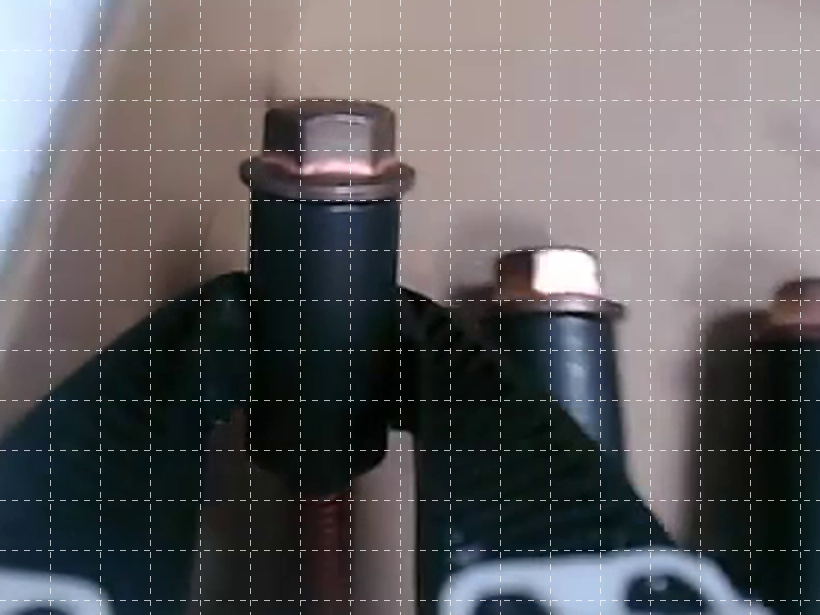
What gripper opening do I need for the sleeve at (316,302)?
19 mm
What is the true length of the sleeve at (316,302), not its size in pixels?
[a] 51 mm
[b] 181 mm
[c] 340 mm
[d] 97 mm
a
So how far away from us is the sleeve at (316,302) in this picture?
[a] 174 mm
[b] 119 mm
b
